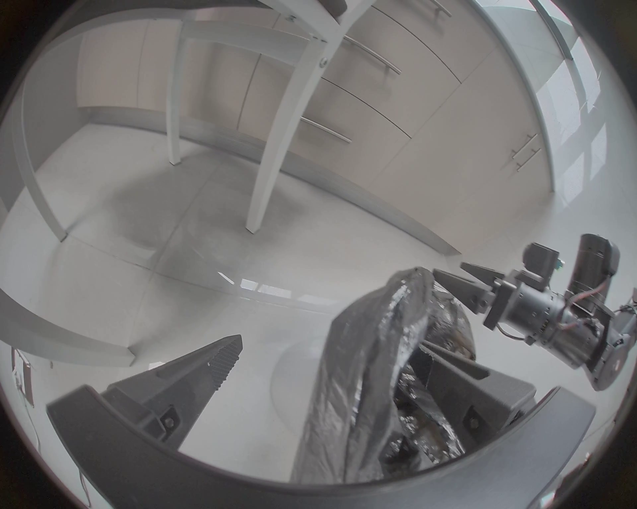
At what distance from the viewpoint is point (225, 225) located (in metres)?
0.371

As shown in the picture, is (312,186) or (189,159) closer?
(189,159)

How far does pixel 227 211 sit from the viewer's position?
39.2cm

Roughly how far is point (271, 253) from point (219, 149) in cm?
43.8

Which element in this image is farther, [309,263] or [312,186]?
[312,186]

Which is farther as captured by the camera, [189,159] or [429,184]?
[429,184]

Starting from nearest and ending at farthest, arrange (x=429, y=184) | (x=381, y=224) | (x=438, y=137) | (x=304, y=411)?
(x=304, y=411)
(x=438, y=137)
(x=429, y=184)
(x=381, y=224)

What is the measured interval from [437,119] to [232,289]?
66.9cm

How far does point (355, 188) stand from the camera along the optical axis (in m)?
0.628

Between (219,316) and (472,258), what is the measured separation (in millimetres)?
1195

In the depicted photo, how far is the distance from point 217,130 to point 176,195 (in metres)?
0.276

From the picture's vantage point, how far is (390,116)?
35.6 centimetres

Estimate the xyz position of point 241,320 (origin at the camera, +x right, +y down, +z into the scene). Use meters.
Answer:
(-0.143, 0.122, 0.290)

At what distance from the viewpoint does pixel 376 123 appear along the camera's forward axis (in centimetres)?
37.7

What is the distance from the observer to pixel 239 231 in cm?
38.2

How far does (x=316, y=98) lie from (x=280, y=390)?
25.22 inches

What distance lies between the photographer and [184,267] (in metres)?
0.282

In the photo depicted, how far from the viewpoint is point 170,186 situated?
0.341 metres

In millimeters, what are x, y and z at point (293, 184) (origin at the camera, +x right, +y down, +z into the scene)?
(-87, -248, 571)

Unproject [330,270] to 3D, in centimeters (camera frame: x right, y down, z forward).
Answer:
(3.3, 4.0, 45.6)

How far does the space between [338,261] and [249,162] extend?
448 millimetres

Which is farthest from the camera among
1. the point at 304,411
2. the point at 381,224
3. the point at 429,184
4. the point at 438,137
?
the point at 381,224

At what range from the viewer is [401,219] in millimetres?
750
